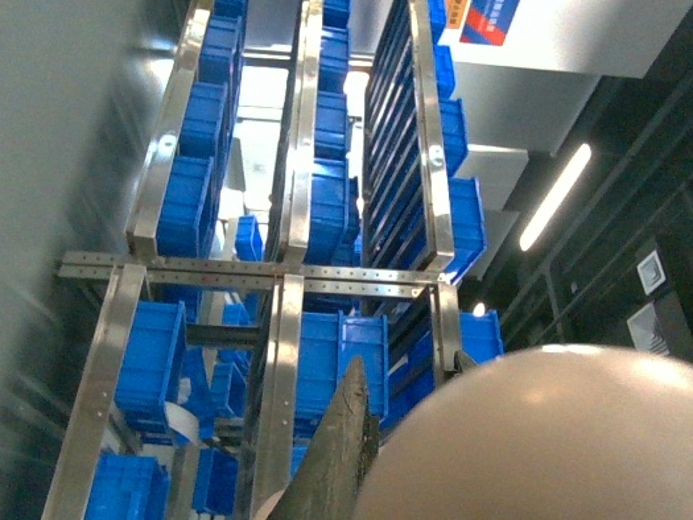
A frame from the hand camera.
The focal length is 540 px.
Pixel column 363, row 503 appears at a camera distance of 0.070 m.
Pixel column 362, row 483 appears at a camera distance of 0.076 m.
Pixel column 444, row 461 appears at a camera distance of 0.064 m.
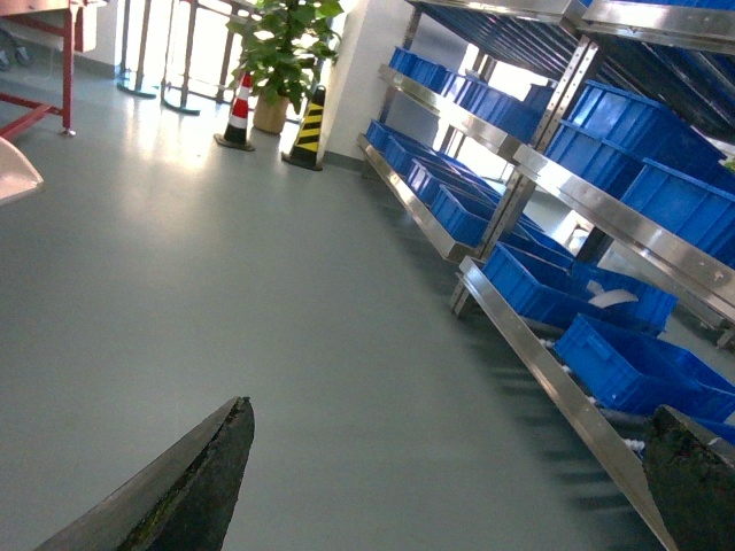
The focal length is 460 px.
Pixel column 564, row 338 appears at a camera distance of 1.717 m.
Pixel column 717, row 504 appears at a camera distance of 0.075 m.
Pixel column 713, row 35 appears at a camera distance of 1.249 m.
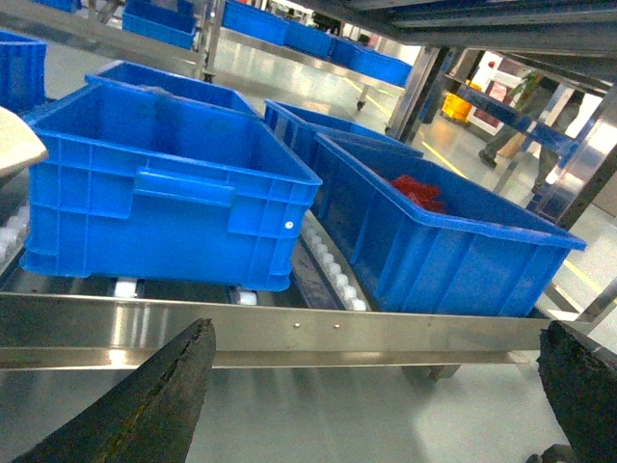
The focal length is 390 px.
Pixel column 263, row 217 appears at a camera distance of 0.485 m.
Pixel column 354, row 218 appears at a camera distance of 0.701 m.
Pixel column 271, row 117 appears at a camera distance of 1.075 m.
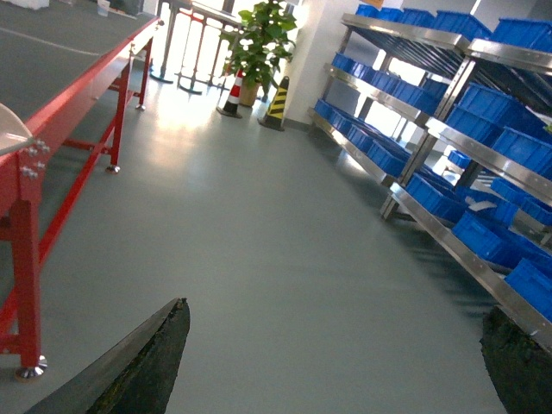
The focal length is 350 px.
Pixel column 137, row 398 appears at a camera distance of 0.074 m.
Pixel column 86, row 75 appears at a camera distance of 1.050 m.
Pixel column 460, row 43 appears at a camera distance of 2.432 m.
